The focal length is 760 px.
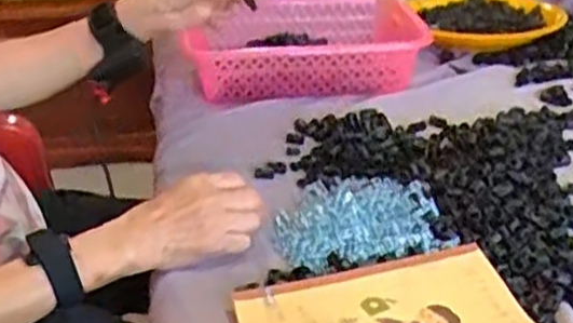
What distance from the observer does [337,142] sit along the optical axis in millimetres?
798

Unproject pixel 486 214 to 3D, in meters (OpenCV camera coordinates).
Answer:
(0.172, 0.046, 0.650)

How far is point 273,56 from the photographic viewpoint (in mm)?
877

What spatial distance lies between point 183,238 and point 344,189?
0.536ft

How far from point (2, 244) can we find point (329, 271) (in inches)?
12.19

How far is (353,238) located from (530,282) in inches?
5.74

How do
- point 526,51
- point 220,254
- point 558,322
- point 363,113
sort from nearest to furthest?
point 558,322 < point 220,254 < point 363,113 < point 526,51

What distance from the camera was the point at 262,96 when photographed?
35.76 inches

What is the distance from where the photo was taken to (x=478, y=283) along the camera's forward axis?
0.589 metres

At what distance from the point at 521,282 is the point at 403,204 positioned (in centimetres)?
12.3

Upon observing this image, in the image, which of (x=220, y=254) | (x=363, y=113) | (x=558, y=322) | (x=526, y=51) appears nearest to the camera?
(x=558, y=322)

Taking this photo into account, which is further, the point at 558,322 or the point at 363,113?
the point at 363,113

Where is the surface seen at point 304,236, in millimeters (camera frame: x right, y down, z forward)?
(16, 64, 653)

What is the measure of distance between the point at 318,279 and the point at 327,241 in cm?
4.5

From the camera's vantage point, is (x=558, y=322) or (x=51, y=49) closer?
(x=558, y=322)

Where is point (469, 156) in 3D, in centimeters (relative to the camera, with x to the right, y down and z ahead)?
(18.1, -0.5, 74.5)

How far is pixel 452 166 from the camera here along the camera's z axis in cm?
73.2

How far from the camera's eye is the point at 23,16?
156.4 cm

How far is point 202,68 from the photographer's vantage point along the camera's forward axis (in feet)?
2.853

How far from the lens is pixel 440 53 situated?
1.035 meters

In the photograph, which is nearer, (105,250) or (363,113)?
(105,250)

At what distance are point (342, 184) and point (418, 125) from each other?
0.522 ft

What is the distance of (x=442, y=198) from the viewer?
26.49 inches
